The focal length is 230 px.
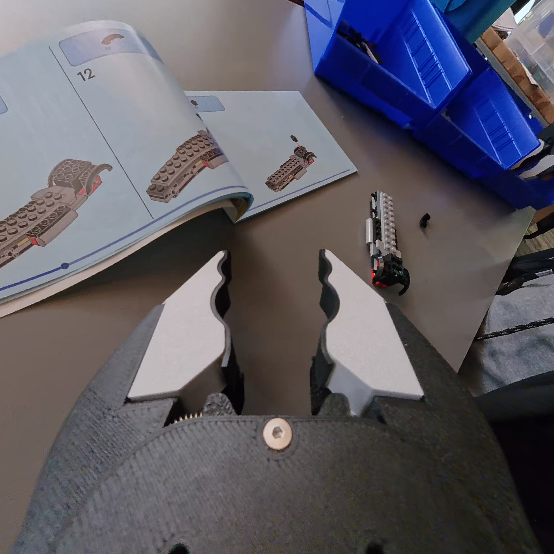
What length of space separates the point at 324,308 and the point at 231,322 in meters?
0.065

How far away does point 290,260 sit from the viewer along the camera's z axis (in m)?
0.189

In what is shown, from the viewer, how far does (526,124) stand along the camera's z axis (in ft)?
1.422

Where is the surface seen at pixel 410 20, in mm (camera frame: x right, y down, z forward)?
(249, -479, 433)

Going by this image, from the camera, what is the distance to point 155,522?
3.9 centimetres

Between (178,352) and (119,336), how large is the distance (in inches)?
2.70

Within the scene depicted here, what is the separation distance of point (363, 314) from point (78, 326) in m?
0.132

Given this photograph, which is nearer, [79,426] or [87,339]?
[79,426]

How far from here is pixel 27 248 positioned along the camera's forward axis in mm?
112

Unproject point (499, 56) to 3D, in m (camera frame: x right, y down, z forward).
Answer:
(1.088, -1.078, 1.139)

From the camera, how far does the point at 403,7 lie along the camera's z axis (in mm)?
454

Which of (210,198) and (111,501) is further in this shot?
(210,198)

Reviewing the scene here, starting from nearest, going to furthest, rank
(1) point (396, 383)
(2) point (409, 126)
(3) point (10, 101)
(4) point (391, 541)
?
(4) point (391, 541) → (1) point (396, 383) → (3) point (10, 101) → (2) point (409, 126)

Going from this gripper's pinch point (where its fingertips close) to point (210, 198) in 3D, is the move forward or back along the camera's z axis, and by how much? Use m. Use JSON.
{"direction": "back", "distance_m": 0.023}

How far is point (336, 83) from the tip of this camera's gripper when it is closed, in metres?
0.335

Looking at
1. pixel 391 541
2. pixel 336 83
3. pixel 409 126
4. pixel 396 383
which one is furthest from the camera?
pixel 409 126

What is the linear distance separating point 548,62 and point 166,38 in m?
1.821

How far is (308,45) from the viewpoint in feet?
1.177

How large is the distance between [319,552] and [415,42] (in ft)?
2.112

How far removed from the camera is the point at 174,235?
0.152 meters

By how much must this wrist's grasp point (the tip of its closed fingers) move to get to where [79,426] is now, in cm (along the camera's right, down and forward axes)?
(-4.7, 5.2, -9.7)

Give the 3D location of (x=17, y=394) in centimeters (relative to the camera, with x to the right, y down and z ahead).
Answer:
(-10.7, 4.9, 9.6)

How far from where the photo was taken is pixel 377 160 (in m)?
0.327

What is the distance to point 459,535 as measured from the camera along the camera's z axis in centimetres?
3.8

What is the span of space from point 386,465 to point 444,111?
78.8 cm

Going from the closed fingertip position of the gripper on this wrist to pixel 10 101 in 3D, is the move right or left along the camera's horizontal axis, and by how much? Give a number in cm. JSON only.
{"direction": "left", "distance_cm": 14.3}
